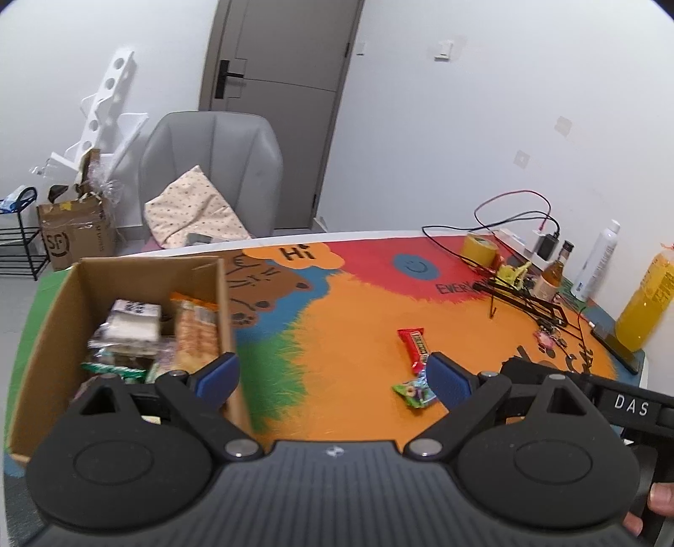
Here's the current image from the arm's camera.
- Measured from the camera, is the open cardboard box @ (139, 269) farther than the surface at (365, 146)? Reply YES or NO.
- NO
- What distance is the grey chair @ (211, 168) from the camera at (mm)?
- 955 mm
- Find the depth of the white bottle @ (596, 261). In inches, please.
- 23.6 in
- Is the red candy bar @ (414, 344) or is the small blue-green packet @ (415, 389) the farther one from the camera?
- The red candy bar
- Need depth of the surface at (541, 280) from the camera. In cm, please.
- 56.8 cm
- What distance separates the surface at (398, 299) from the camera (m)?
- 0.479 m
